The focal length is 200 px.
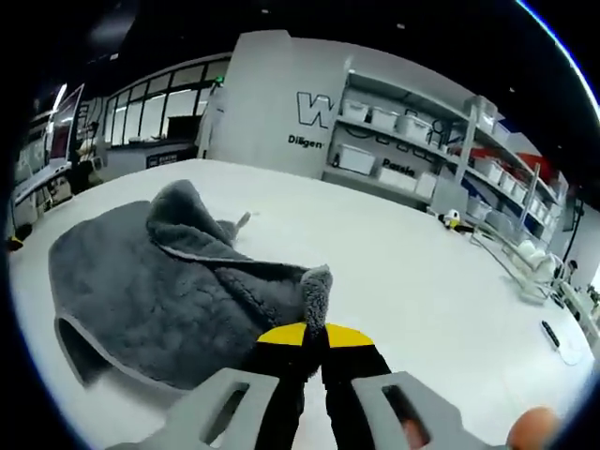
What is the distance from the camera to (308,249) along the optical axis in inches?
14.12

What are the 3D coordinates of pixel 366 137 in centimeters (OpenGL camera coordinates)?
(71.9, 122.9, -226.5)

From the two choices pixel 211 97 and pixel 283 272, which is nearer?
pixel 283 272

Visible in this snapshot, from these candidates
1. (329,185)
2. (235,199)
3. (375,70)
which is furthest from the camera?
(375,70)

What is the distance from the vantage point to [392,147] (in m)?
2.254

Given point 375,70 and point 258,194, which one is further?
point 375,70

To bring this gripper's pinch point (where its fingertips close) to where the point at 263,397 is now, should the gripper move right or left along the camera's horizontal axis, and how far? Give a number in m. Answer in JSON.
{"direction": "left", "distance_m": 0.026}

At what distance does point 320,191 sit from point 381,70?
7.984 feet

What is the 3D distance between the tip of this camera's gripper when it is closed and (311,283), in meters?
0.025

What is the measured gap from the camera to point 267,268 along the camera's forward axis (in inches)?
7.32

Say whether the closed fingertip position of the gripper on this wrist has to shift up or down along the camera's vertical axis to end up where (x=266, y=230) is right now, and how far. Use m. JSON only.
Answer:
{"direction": "up", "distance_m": 0.062}

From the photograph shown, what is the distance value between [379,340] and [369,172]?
219.4cm

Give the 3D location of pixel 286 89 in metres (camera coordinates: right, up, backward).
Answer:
(-0.309, 1.907, -2.122)

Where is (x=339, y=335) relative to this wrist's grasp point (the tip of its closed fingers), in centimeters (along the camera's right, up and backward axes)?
(0.4, 0.3, 3.5)

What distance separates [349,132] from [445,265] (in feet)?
7.590

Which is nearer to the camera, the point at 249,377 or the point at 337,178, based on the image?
the point at 249,377

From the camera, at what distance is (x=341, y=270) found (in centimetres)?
32.1

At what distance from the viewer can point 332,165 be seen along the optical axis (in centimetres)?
210.2

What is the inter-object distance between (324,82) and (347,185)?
1.430 meters

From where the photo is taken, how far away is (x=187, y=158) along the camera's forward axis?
7.115ft

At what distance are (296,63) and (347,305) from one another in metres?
2.919

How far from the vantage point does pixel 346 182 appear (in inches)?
91.87

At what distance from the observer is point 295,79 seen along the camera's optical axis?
2050 millimetres

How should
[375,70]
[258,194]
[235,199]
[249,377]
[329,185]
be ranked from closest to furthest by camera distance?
[249,377] → [235,199] → [258,194] → [329,185] → [375,70]

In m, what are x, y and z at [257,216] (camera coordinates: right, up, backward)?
(-0.120, 0.040, -0.444)

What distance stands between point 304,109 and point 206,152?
1.454 m

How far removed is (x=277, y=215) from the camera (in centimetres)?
47.0
